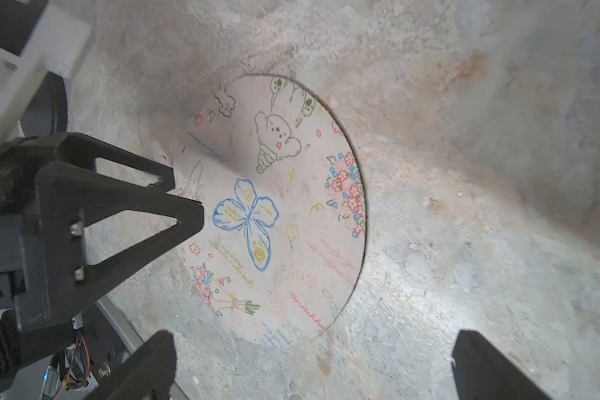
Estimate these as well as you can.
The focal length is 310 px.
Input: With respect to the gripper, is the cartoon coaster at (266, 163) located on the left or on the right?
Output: left
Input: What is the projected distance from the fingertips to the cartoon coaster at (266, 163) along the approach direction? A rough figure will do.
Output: roughly 0.13 meters
